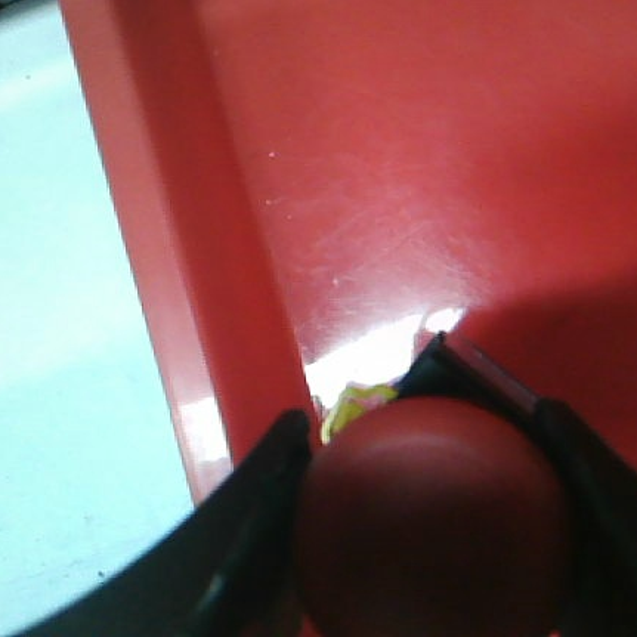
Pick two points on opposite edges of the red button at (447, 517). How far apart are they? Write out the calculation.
Actual size ≈ 3.3 cm
Edge pixels: (299, 517), (568, 517)
Size in pixels = 568 - 299 = 269 px
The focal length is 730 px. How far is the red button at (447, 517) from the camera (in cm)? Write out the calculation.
Distance = focal length · actual size / size in pixels = 730 · 3.3 / 269 = 9.0 cm
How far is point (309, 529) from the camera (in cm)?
9.1
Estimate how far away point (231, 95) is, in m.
0.201
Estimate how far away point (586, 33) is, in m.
0.193
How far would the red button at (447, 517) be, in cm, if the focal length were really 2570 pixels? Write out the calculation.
Distance = focal length · actual size / size in pixels = 2570 · 3.3 / 269 = 31.5 cm
